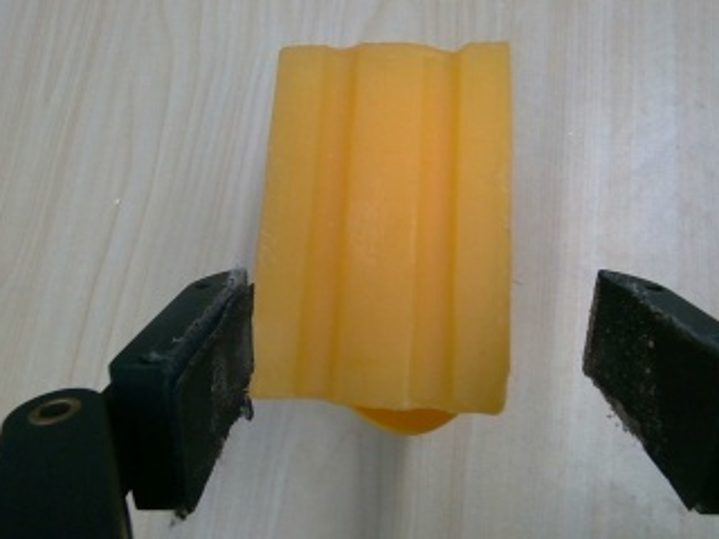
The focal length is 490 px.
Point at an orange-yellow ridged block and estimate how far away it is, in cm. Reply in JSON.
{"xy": [383, 272], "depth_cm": 13.1}
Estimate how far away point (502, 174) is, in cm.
13.5
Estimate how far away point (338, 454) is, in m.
0.206
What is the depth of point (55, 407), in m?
0.065
